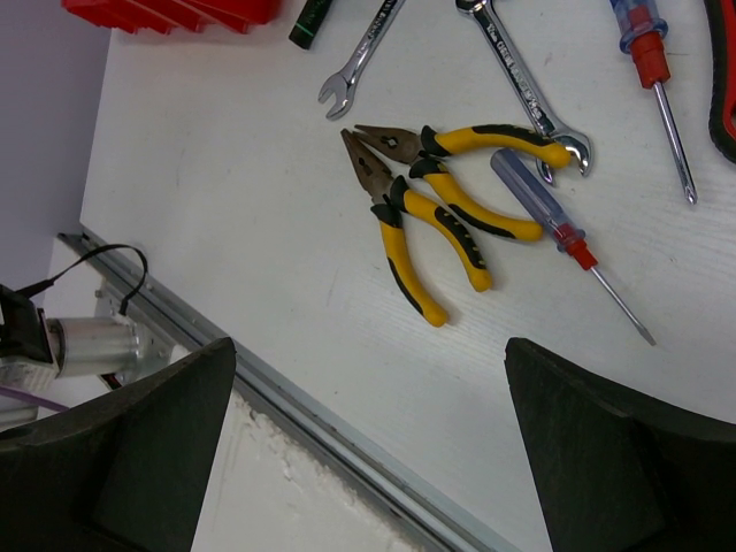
Starting at the middle of the photo, does the path to the blue-and-red screwdriver near (642,28) head towards or away from the right border?
Answer:
towards
Measuring in pixels up from the bottom edge of the photo, is the silver wrench near (547,123) at a greater height than the blue-and-red screwdriver near (642,28)?
Answer:
no
Cropping in from just one edge, from which edge, top or bottom, would the silver wrench near (547,123) survive longer than the blue-and-red screwdriver near (642,28)?
Answer:
top
